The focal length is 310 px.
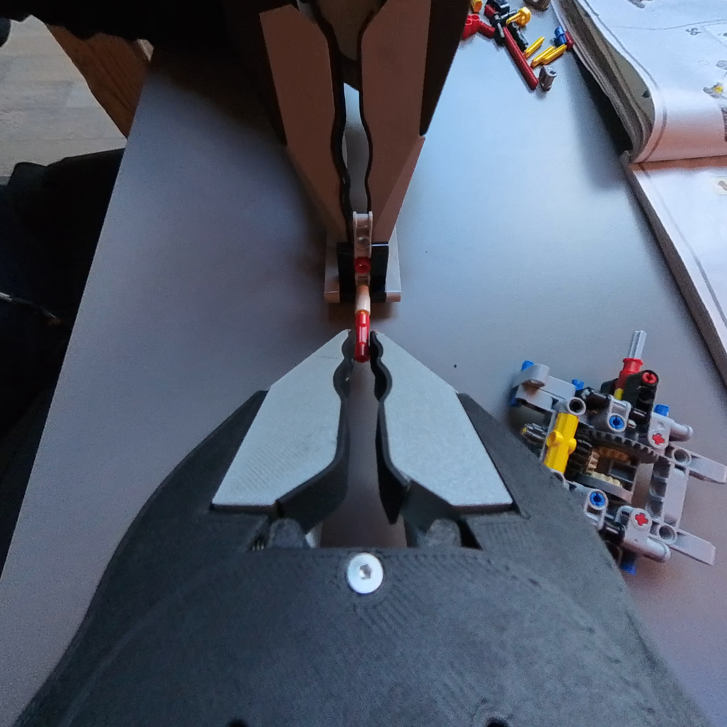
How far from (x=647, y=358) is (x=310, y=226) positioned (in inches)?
7.91

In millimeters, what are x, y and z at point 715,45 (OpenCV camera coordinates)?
(234, -212, 203)

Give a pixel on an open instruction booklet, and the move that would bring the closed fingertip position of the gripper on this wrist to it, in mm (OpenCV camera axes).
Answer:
[668,79], offset (187, -159, 33)

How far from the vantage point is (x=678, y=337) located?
164 mm

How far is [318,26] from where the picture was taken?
0.114 m

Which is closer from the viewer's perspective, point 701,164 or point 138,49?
point 701,164

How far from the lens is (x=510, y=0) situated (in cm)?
25.1

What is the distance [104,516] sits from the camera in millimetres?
140

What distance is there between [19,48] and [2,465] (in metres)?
2.141

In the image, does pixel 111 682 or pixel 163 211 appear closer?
pixel 111 682

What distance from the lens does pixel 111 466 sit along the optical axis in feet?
0.479

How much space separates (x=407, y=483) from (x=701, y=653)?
0.541 ft

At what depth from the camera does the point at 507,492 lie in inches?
2.63

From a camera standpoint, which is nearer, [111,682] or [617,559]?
[111,682]

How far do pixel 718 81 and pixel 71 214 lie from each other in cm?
52.9

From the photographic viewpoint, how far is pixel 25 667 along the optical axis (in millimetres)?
123

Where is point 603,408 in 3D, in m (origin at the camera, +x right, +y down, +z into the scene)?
(0.102, 0.019, 0.130)

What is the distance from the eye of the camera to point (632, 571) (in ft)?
0.430
